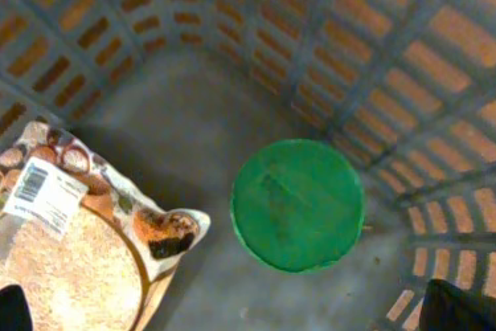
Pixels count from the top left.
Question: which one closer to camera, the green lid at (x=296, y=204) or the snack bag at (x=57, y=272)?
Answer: The green lid, by the look of it.

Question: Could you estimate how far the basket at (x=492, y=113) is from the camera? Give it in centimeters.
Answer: I'd say 15.3 cm.

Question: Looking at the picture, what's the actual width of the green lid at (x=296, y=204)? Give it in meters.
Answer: I'd put it at 0.065 m.

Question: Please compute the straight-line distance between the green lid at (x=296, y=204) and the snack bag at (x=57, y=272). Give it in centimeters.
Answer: It's about 16.5 cm.

